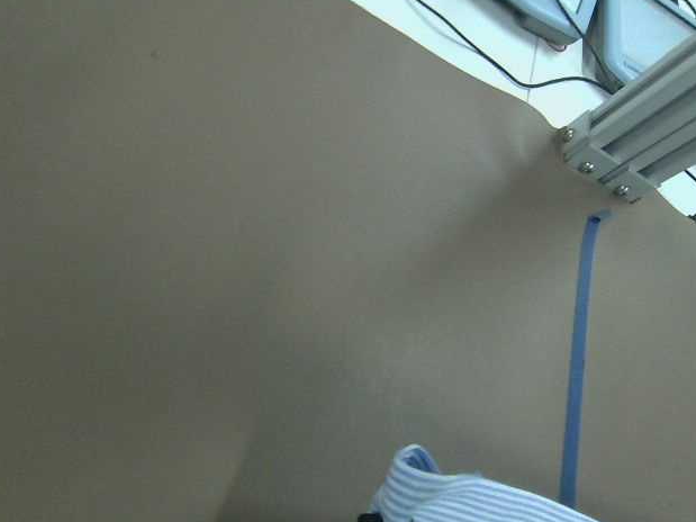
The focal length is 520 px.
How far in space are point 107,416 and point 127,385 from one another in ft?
0.042

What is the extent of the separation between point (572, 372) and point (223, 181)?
215 mm

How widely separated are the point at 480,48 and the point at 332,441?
47.1 centimetres

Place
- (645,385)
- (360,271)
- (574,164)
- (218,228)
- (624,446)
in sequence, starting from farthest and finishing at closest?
(574,164) → (645,385) → (624,446) → (360,271) → (218,228)

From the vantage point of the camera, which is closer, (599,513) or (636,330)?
(599,513)

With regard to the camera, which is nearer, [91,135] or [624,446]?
[91,135]

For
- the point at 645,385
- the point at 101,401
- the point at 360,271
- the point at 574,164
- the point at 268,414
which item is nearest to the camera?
the point at 101,401

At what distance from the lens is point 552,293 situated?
309 mm

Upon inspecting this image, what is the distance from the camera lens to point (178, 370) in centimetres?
20.7

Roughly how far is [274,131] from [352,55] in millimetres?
82

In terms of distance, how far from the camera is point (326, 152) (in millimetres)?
279

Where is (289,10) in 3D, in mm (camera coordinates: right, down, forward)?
(-34, -147, 308)

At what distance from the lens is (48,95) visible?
0.228 m

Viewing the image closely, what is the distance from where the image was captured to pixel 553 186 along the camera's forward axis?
0.346m

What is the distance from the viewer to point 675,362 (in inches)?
13.04

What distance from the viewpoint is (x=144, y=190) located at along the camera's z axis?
23.0cm

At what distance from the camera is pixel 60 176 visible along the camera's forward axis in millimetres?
217

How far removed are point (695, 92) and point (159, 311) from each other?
0.990ft

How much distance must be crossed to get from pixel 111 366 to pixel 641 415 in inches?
11.18

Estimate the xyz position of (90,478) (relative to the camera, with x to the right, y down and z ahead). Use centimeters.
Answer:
(-9.0, 7.6, 18.1)

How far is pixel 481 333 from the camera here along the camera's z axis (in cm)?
27.6

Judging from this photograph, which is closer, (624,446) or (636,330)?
(624,446)

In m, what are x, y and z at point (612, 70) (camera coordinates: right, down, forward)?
(0.303, -0.219, 0.599)
